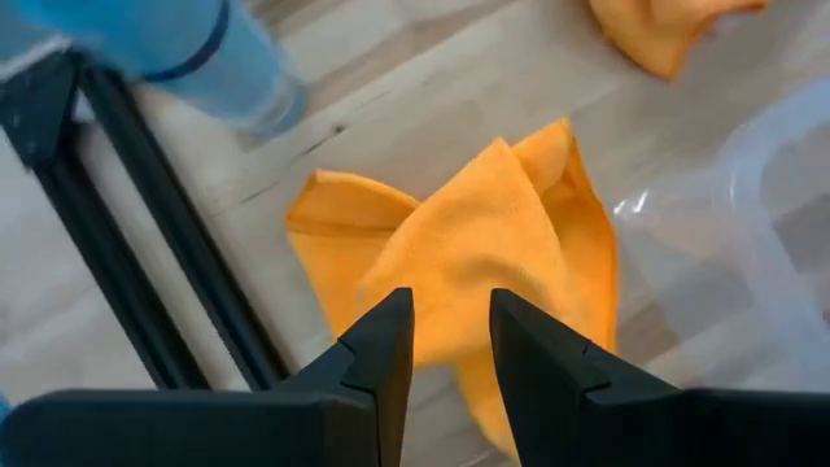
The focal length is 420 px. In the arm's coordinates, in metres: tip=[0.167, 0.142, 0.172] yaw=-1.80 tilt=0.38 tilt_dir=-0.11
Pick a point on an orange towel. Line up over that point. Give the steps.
Orange towel: pixel (509, 231)
Going straight down, the gripper lands at: (447, 277)
Error right in the image ≈ 0.033 m
Error up in the image ≈ 0.025 m
Image right, in the arm's axes = (cos(yaw), sin(yaw)) = (cos(-1.80), sin(-1.80)) = (-0.227, -0.974)
Image up, in the arm's axes = (-sin(yaw), cos(yaw)) = (0.974, -0.227)
Move = error right × image right + error up × image up = 0.033 × (-0.227, -0.974) + 0.025 × (0.974, -0.227) = (0.017, -0.038) m
Target = tip + move = (0.167, 0.142) + (0.017, -0.038) = (0.184, 0.104) m
Length of the move = √(0.017² + (-0.038)²) = 0.042 m
Lined up to begin with (within 0.02 m)? 0.042 ≥ 0.02, so no
